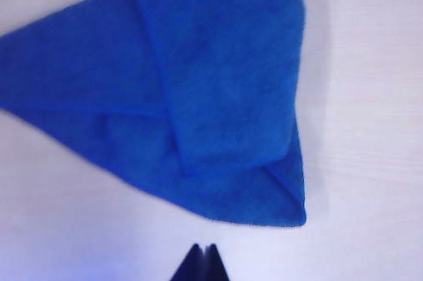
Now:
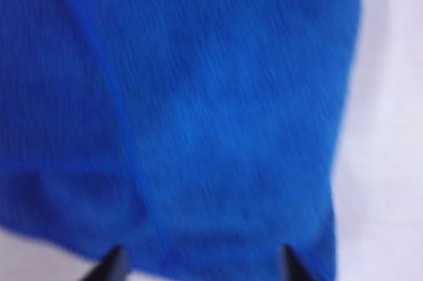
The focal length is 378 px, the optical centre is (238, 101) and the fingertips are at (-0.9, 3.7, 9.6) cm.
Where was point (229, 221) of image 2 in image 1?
[225, 145]
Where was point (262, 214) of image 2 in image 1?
[246, 140]
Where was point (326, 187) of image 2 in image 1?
[289, 122]
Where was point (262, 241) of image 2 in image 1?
[247, 158]
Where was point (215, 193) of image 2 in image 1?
[217, 125]
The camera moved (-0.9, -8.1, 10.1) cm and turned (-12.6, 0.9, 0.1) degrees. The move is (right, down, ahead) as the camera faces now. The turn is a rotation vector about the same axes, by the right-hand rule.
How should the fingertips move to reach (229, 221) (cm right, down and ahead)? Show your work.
In image 1: (225, 145)
Lens distortion: small
Corrected for the turn = (225, 145) rotated by (12.6, -0.9, -0.1) degrees = (219, 62)
Parallax in y = 62 - 221 = -159 px
Pixels from centre = 62 - 101 = -39 px
Depth = (focal length * move down - pixels from centre * move ahead) / parallax = (378 * (-8.1) - (-39) * 10.1) / (-159) = (-3061.8 - (-393.9)) / (-159) = -2667.9 / (-159) = 16.8 cm
Right of the camera = (x - centre x) * depth / focal length = (229 - 238) * 16.8 / 378 = -0.4 cm
Down from the camera = (y - centre y) * depth / focal length = (221 - 101) * 16.8 / 378 = 5.3 cm
From the fingertips = (right, down, depth) - fingertips = (-0.4, 5.3, 16.8) - (-0.9, 3.7, 9.6) = (0.5, 1.6, 7.2) cm
Would closing now pinch that exact spot? no
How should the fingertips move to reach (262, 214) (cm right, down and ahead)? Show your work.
In image 1: (246, 140)
Lens distortion: small
Corrected for the turn = (246, 140) rotated by (12.6, -0.9, -0.1) degrees = (240, 57)
Parallax in y = 57 - 214 = -157 px
Pixels from centre = 57 - 101 = -44 px
Depth = (focal length * move down - pixels from centre * move ahead) / parallax = (378 * (-8.1) - (-44) * 10.1) / (-157) = (-3061.8 - (-444.4)) / (-157) = -2617.4 / (-157) = 16.7 cm
Right of the camera = (x - centre x) * depth / focal length = (262 - 238) * 16.7 / 378 = 1.1 cm
Down from the camera = (y - centre y) * depth / focal length = (214 - 101) * 16.7 / 378 = 5.0 cm
From the fingertips = (right, down, depth) - fingertips = (1.1, 5.0, 16.7) - (-0.9, 3.7, 9.6) = (2.0, 1.3, 7.1) cm
Would closing now pinch that exact spot? no
